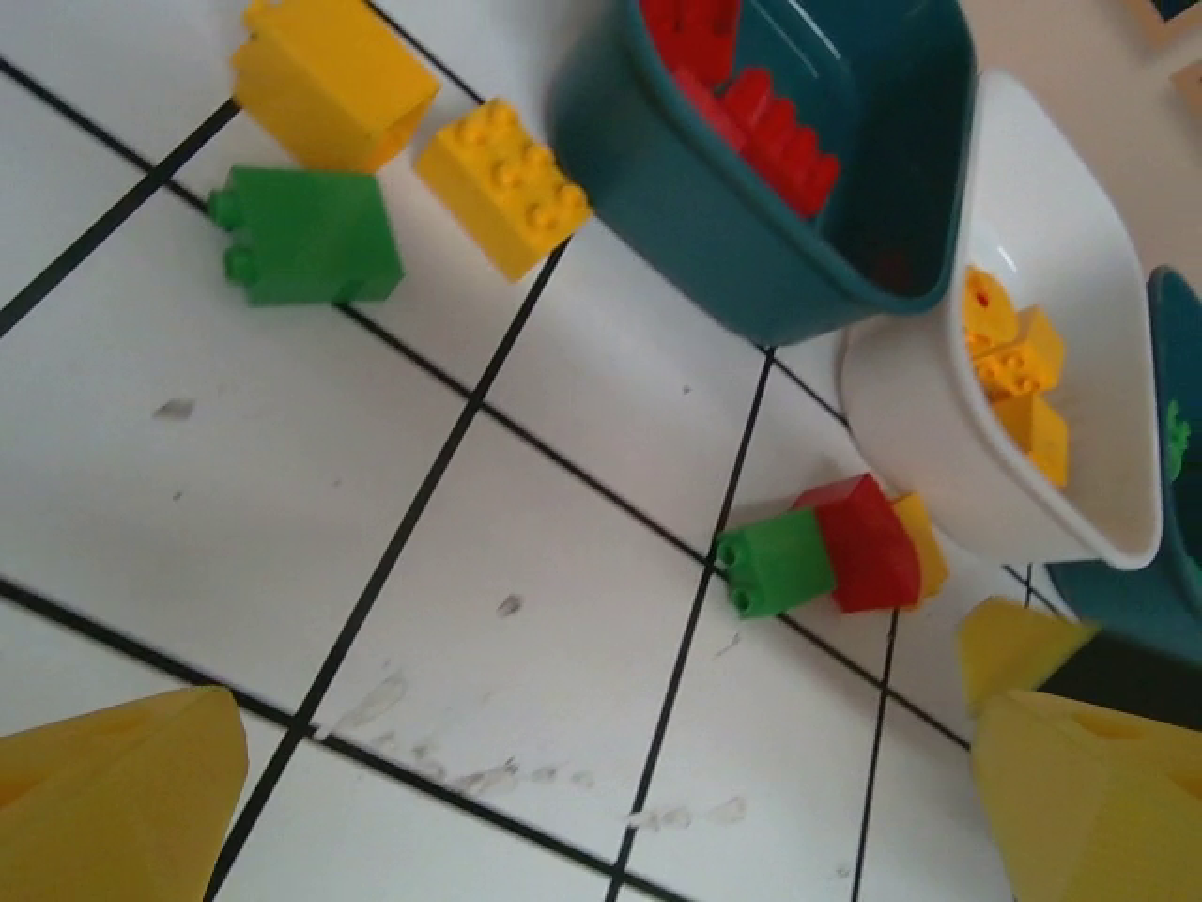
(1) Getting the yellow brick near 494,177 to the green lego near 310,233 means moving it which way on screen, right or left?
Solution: left
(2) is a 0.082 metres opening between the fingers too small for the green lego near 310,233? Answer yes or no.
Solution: No
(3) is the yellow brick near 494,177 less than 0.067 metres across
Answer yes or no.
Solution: Yes
